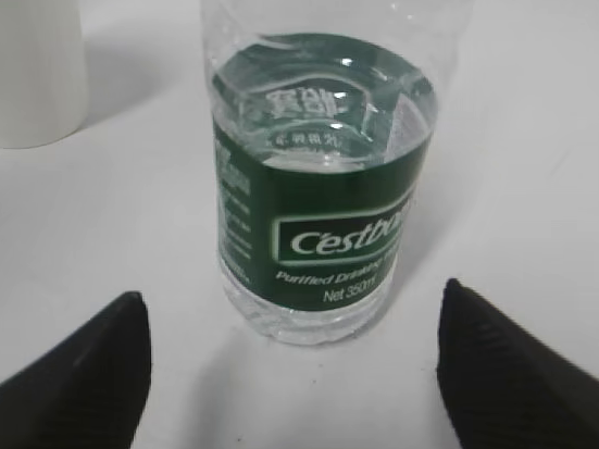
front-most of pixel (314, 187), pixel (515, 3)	pixel (314, 187)
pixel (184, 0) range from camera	33 centimetres
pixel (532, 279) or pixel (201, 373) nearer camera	pixel (201, 373)
